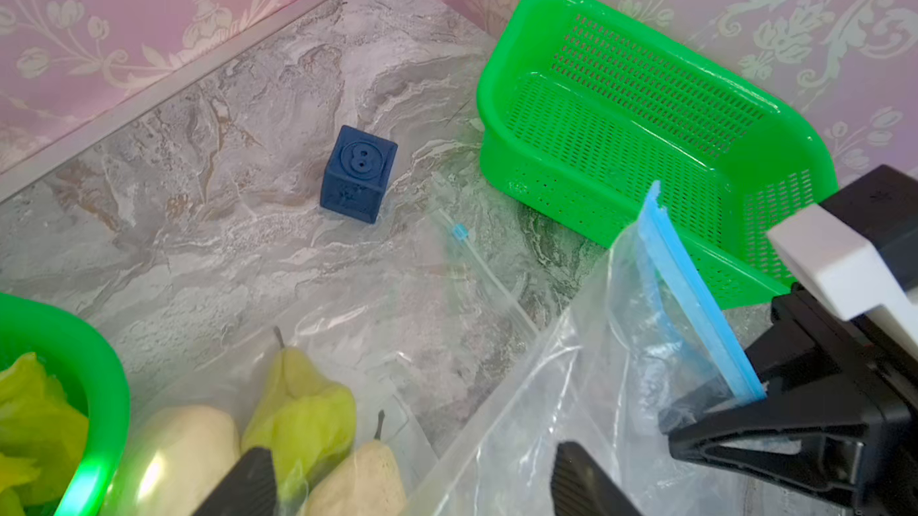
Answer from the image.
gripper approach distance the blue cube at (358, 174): 292 mm
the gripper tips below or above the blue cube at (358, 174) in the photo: Below
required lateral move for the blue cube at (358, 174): Left
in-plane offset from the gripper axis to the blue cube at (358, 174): Left: 49 mm, down: 57 mm
